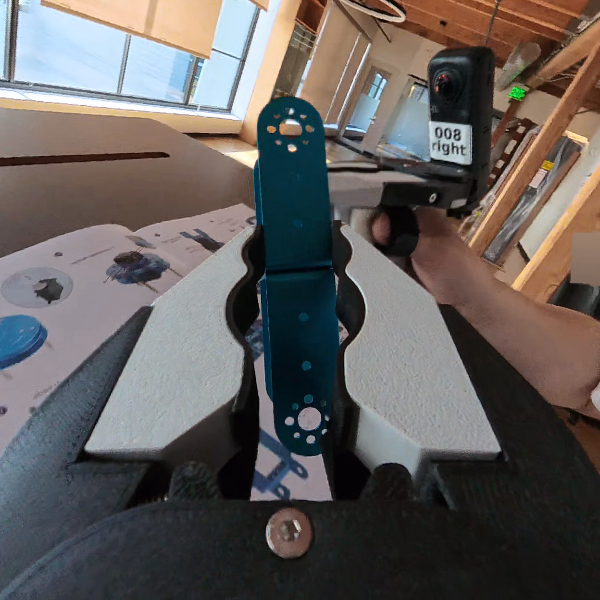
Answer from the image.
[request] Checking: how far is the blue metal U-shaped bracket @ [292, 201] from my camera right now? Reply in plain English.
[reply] Maybe 5 inches.
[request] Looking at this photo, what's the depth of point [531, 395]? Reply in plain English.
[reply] It's 3 inches away.
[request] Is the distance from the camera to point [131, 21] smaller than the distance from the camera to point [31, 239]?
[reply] no
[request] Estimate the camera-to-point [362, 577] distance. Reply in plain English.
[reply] It's roughly 2 inches from the lens.
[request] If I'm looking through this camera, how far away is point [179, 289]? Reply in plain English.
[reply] I'd estimate 4 inches.
